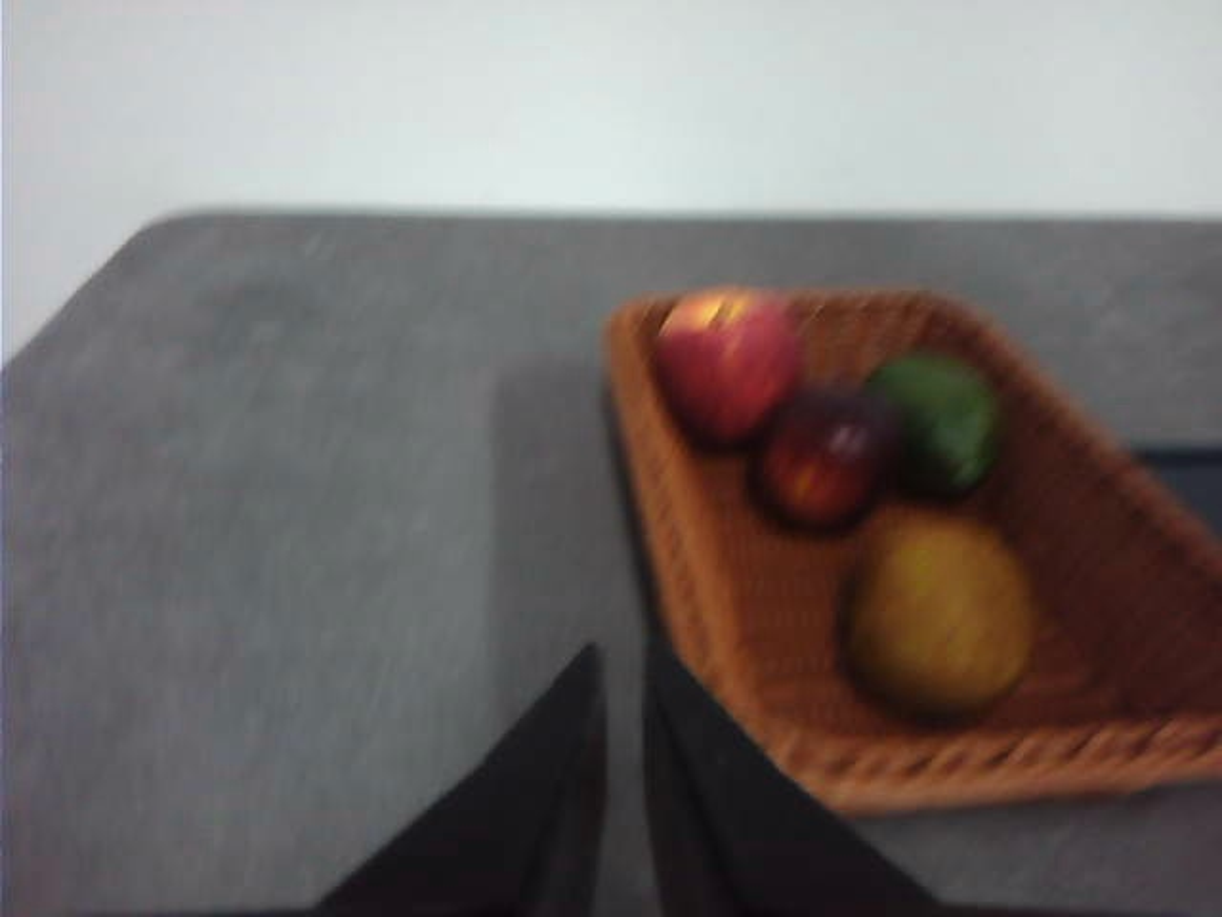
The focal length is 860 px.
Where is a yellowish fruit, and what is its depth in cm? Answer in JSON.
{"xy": [940, 614], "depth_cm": 27.9}
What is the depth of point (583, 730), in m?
0.10
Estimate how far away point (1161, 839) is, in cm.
27.5
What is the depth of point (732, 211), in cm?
72.2
